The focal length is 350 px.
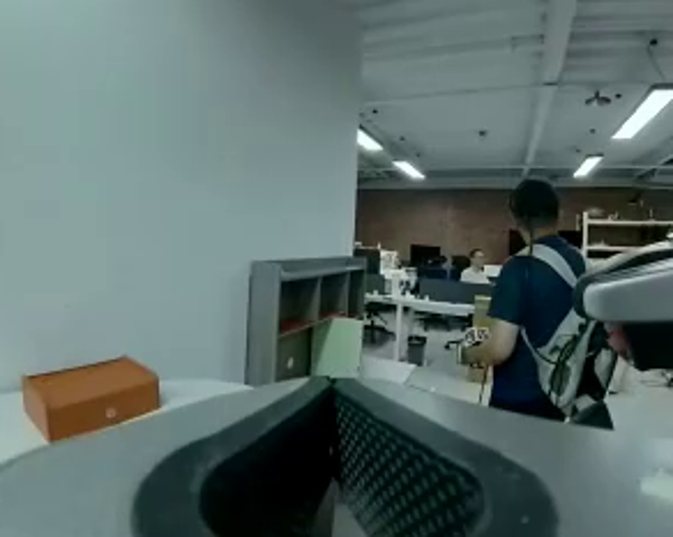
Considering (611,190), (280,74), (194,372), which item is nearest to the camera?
(194,372)

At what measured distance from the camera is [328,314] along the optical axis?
5.824ft

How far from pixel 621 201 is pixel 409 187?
11.257ft

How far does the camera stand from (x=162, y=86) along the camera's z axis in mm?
849

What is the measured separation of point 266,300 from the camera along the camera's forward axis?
129.7 centimetres

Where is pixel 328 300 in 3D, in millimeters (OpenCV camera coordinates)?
(-41, 168, 1799)

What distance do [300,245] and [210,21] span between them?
1.025 metres

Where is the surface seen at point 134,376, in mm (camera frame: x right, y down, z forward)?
(-425, 243, 677)

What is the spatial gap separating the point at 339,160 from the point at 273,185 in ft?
2.122

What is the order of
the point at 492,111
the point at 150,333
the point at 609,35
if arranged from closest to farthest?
the point at 150,333
the point at 609,35
the point at 492,111

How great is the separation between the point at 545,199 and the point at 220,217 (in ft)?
4.033

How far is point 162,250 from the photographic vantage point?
3.113 ft

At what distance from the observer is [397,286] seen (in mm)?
4165

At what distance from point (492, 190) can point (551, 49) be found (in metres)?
3.174

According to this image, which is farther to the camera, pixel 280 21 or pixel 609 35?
pixel 609 35

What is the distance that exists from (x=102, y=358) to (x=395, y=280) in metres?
3.640

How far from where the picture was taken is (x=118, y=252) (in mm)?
823

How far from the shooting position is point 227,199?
1159 mm

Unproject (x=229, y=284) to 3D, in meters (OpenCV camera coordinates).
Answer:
(-0.386, 0.064, 1.228)

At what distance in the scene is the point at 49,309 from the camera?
2.206 ft

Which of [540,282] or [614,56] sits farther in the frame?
[614,56]

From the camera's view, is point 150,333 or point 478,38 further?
point 478,38

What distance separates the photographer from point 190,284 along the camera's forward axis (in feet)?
3.487
